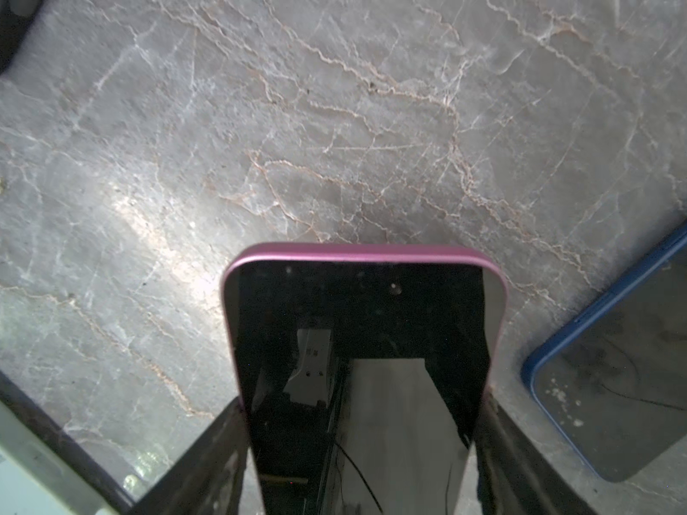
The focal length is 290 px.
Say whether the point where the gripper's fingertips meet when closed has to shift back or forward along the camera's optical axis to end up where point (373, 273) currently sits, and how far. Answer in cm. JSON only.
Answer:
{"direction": "back", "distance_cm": 2.7}

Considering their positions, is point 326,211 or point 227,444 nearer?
point 227,444

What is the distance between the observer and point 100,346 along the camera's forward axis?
0.425 ft

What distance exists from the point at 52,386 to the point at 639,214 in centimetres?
26.0

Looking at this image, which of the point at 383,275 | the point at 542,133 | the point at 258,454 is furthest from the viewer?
the point at 542,133

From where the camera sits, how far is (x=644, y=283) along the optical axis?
0.377 feet

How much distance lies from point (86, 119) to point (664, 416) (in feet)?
0.878

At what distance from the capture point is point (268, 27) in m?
0.110

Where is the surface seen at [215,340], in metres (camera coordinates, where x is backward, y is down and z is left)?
(-0.129, 0.033, 0.054)

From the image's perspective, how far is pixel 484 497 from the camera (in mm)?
84

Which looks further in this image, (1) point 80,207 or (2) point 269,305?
(1) point 80,207

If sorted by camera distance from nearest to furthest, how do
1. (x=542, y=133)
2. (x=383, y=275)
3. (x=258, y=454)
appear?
1. (x=383, y=275)
2. (x=258, y=454)
3. (x=542, y=133)

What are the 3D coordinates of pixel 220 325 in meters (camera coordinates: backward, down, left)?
(-0.128, 0.027, 0.052)

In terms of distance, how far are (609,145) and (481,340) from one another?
106 millimetres

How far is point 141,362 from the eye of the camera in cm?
13.0

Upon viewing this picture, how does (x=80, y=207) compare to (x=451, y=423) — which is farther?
(x=80, y=207)

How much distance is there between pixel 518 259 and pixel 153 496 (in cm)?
13.6

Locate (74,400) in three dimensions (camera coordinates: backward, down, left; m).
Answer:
(-0.133, 0.057, 0.115)

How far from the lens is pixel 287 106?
0.114 metres

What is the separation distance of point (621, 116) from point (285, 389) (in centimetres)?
16.1

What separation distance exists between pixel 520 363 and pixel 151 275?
0.535ft

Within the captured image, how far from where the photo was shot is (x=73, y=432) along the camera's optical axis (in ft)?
0.445

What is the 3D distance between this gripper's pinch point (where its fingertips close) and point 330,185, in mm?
79

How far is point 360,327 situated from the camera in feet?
0.247

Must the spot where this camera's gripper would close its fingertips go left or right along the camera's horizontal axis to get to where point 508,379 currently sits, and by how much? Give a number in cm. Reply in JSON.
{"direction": "right", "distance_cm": 7.1}

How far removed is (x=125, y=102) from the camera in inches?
4.51

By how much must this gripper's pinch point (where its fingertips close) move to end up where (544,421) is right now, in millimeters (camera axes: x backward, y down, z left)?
(-38, 25, -90)
